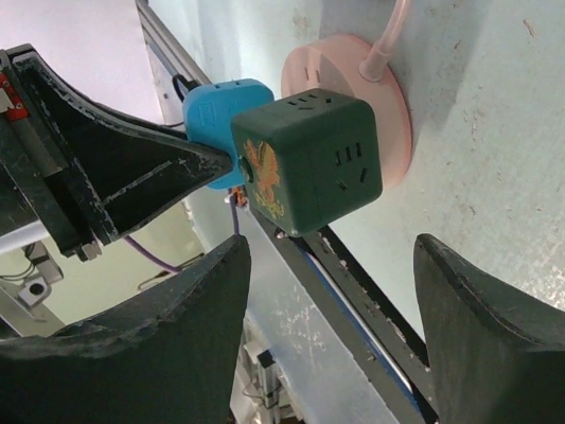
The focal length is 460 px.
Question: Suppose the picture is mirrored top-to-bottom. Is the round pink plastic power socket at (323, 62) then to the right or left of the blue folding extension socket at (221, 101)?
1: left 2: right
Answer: 2

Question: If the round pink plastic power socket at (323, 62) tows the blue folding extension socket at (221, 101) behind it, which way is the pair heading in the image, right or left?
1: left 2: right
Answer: 2

